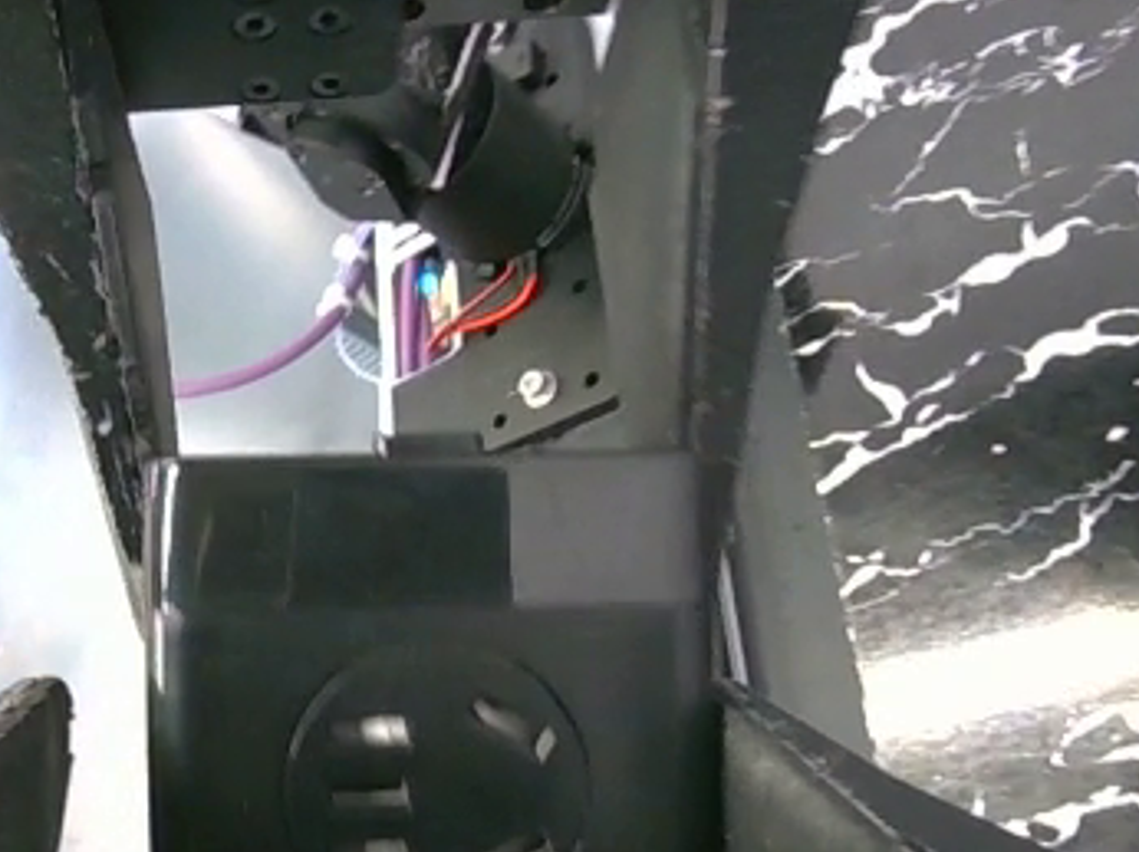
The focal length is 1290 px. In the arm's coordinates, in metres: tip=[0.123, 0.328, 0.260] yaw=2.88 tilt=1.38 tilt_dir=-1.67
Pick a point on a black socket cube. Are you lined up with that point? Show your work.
Black socket cube: pixel (439, 745)
Spot straight below the gripper: (376, 704)
Error right in the image ≈ 0.017 m
Error up in the image ≈ -0.010 m
Image right, in the arm's axes = (cos(yaw), sin(yaw)) = (cos(2.88), sin(2.88)) = (-0.966, 0.259)
Image up, in the arm's axes = (-sin(yaw), cos(yaw)) = (-0.259, -0.966)
Move = error right × image right + error up × image up = 0.017 × (-0.966, 0.259) + (-0.010) × (-0.259, -0.966) = (-0.014, 0.014) m
Target = tip + move = (0.123, 0.328) + (-0.014, 0.014) = (0.109, 0.342) m
Length of the move = √((-0.014)² + 0.014²) = 0.01980 m
Lined up (within 0.02 m)? 0.01980 < 0.02, so yes
